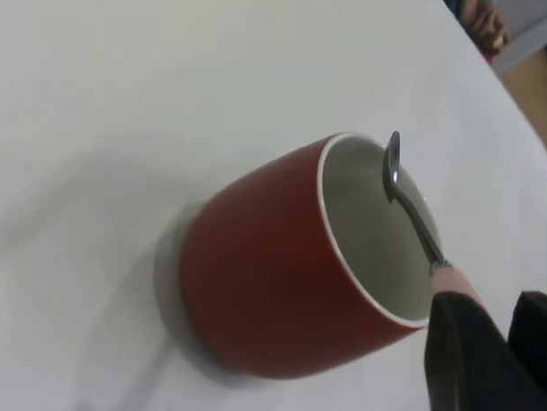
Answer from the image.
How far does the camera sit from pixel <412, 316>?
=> 21.5 cm
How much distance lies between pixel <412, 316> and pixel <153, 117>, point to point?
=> 16.2 cm
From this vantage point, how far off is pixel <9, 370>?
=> 18.9 cm
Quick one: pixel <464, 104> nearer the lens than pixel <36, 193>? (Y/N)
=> N
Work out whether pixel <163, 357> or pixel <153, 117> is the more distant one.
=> pixel <153, 117>
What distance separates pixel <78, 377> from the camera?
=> 20.4 cm
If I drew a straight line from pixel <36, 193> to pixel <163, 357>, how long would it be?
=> 8.5 cm
